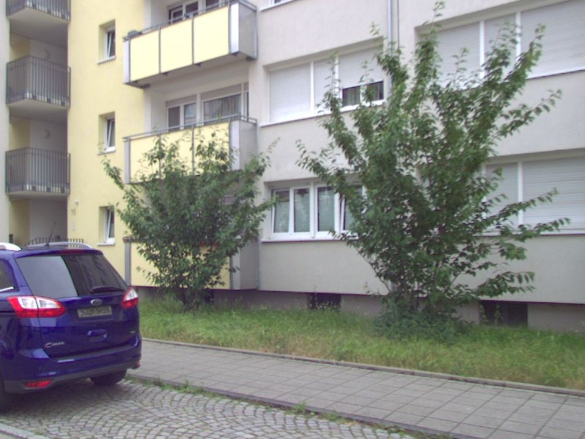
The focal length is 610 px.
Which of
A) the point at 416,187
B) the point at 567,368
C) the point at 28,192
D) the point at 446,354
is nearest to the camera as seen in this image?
the point at 567,368

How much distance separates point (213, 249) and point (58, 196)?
8.54 meters

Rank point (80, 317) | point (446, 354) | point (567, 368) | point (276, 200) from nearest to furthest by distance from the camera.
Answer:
point (80, 317), point (567, 368), point (446, 354), point (276, 200)

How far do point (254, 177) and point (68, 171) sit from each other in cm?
1149

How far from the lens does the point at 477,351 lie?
28.0ft

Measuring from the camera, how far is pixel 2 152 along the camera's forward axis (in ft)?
59.3

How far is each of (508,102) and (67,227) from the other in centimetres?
1631

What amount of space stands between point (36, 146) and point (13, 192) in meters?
3.04

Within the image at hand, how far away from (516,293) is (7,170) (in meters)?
15.1

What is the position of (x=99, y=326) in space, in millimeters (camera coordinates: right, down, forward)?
(-1951, 1054, 5904)

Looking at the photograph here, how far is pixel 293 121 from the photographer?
14.9 m

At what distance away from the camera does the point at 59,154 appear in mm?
21137

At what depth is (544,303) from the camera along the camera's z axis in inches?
460

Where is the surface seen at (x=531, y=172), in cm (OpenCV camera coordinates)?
(429, -83, 1220)

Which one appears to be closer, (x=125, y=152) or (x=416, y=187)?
(x=416, y=187)

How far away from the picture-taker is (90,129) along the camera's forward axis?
18340 mm

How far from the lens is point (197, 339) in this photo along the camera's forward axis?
9.67 metres

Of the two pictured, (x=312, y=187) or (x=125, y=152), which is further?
(x=125, y=152)

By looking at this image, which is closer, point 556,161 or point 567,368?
point 567,368

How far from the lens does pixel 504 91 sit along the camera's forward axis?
354 inches

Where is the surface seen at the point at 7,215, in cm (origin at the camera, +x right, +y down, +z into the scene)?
(-899, -16, 1804)

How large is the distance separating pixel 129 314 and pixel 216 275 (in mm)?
5201

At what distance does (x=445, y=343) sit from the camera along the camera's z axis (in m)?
9.07
